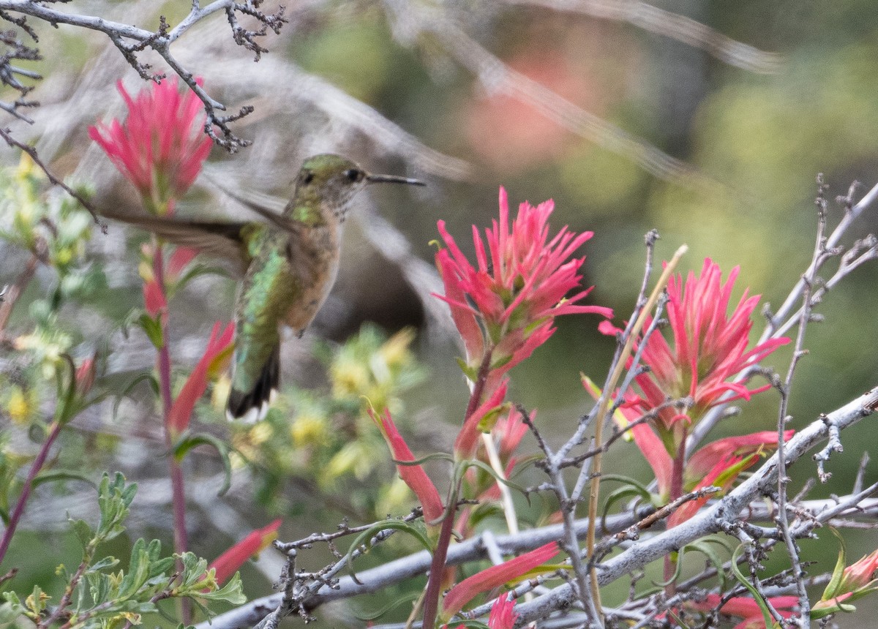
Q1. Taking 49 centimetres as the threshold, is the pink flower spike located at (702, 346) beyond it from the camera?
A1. no

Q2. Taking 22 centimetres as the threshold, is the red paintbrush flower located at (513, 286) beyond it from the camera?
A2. yes

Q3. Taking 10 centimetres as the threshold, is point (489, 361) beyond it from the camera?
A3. yes

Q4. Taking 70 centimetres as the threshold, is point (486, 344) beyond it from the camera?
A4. no

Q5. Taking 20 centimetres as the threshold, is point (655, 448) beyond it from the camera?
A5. yes

